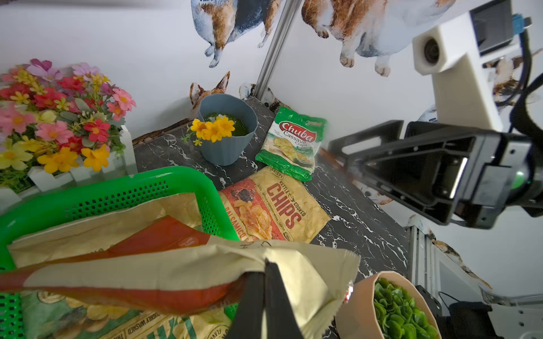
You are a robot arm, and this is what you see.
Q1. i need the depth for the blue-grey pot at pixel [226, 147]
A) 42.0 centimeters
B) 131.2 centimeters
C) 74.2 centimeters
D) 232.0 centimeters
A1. A

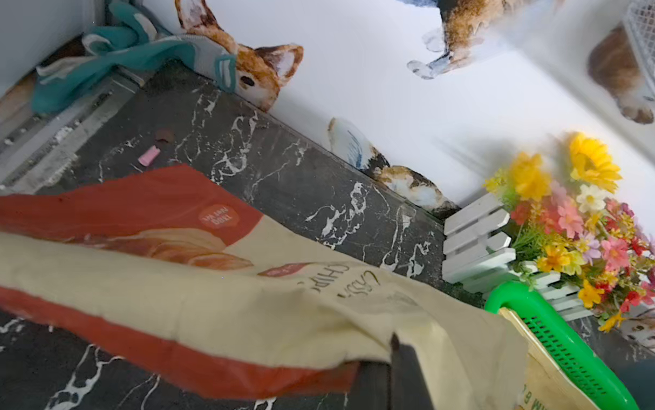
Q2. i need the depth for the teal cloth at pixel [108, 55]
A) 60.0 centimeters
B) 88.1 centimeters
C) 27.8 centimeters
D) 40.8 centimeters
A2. D

